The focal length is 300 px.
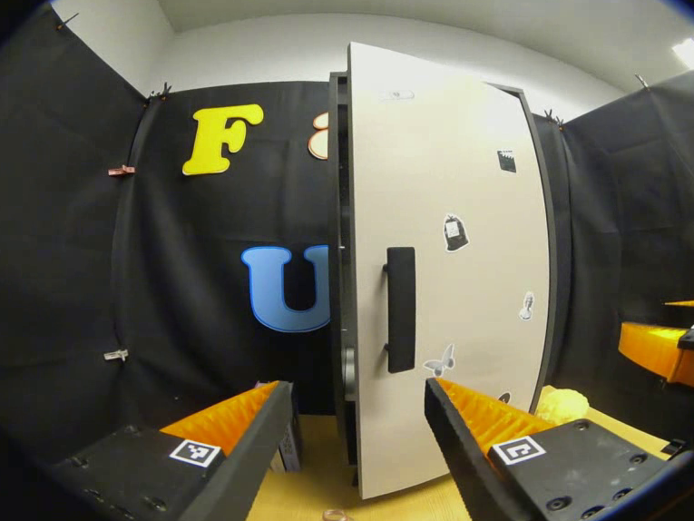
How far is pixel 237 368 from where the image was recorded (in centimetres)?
85.1

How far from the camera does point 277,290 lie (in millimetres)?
858

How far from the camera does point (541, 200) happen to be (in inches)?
15.55

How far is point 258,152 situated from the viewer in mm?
872

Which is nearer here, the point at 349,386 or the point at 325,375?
the point at 349,386

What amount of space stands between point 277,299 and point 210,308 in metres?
0.23

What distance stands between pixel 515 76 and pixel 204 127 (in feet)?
4.58

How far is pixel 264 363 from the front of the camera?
33.75 inches

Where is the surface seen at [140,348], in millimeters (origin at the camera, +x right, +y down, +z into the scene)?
(-730, 365, 792)

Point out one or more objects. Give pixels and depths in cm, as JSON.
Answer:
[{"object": "small box", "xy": [288, 451], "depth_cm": 51.7}]

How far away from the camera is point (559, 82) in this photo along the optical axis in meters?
0.92

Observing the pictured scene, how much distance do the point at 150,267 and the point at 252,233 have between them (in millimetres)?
393

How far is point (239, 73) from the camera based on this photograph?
2.867 ft

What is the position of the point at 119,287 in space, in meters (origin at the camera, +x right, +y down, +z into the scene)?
(-0.769, 0.115, 0.758)

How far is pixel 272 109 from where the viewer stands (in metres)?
0.88

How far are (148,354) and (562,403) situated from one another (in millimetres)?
1390

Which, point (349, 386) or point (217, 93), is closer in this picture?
point (349, 386)
